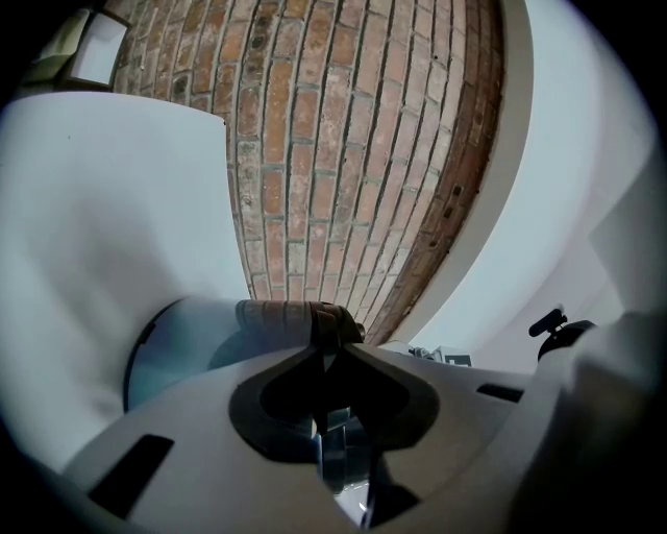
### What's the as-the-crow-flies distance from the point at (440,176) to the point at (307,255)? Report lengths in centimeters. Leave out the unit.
44.5

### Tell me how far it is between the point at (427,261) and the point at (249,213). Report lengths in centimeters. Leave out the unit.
60.8

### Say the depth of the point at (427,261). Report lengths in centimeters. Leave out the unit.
54.0

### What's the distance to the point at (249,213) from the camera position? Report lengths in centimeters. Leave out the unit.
35.6

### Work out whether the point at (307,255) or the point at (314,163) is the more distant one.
point at (307,255)

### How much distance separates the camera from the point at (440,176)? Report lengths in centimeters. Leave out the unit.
35.5

